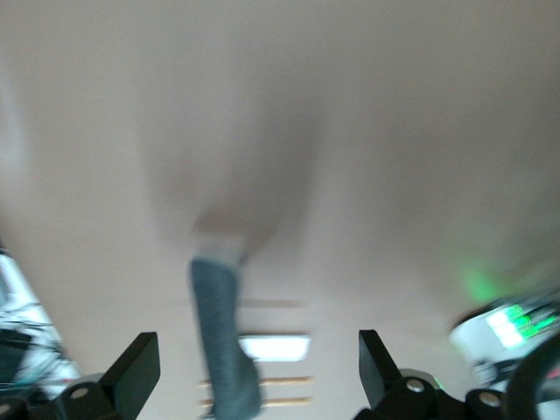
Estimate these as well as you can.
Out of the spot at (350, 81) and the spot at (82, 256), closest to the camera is the spot at (350, 81).
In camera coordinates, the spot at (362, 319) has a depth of 76.3 centimeters.
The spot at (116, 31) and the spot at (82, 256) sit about 38.1 centimeters from each other.
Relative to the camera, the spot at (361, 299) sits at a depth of 71.8 centimeters.
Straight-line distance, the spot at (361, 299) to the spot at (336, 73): 47.2 centimeters.
